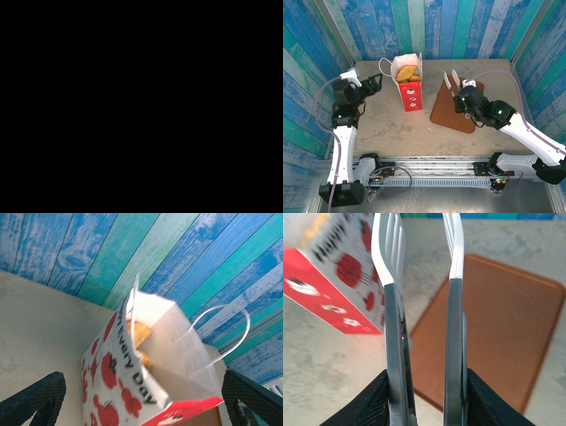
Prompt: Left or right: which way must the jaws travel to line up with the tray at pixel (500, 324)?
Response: right

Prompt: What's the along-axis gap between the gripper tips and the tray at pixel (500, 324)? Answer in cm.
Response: roughly 27.1 centimetres

